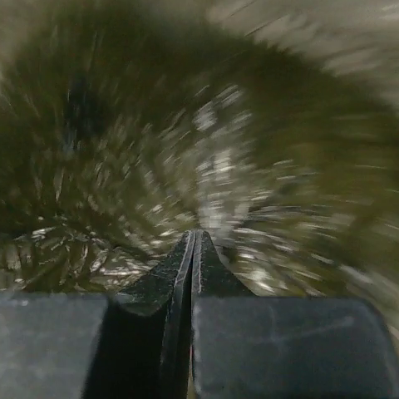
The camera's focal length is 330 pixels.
Kindly provide the distance between the surface at x=210, y=354 and the surface at x=214, y=365. Roughly is fine. Spell it out. One millimetre.
What's the distance from my viewpoint to the surface at x=94, y=46? Roughly is fine. Spell it out. One hundred sixty-nine millimetres.
The surface at x=148, y=262 is how far from the camera? Roughly is fine. Spell it out. Two hundred three millimetres.
Which is farther from the spot the photo was taken from, the surface at x=208, y=286 or the surface at x=214, y=365? The surface at x=208, y=286.
